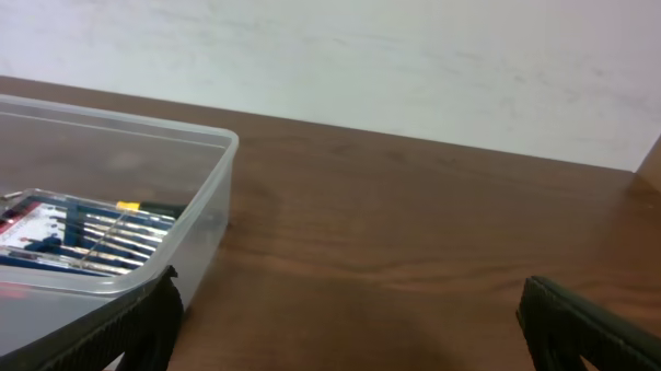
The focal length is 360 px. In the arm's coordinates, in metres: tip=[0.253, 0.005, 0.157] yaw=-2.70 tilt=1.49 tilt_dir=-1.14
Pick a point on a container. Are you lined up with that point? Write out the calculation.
Container: at (93, 154)
Where the gripper would land if it went straight down: below the image
Offset right in the image ≈ -0.225 m
Offset up in the image ≈ 0.227 m
Image right, in the arm's axes = (cos(yaw), sin(yaw)) = (cos(-2.70), sin(-2.70)) = (-0.904, -0.427)
Image up, in the arm's axes = (-sin(yaw), cos(yaw)) = (0.427, -0.904)
Move = offset right × image right + offset up × image up = -0.225 × (-0.904, -0.427) + 0.227 × (0.427, -0.904) = (0.300, -0.109) m
New position = tip + move = (0.253, 0.005) + (0.300, -0.109) = (0.553, -0.104) m
Distance to move = √(0.300² + (-0.109)²) = 0.319 m
Lined up (within 0.02 m)? 0.319 ≥ 0.02, so no
